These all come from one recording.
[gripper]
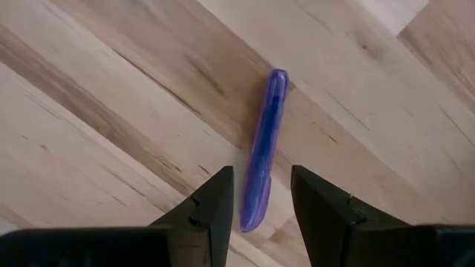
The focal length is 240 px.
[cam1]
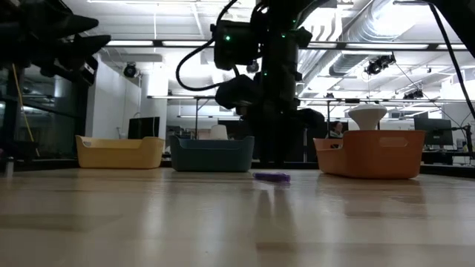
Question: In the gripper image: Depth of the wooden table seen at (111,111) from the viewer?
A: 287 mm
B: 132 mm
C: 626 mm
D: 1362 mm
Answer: B

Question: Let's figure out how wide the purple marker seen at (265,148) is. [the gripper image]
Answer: 11 mm

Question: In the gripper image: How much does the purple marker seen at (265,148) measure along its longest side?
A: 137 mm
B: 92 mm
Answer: B

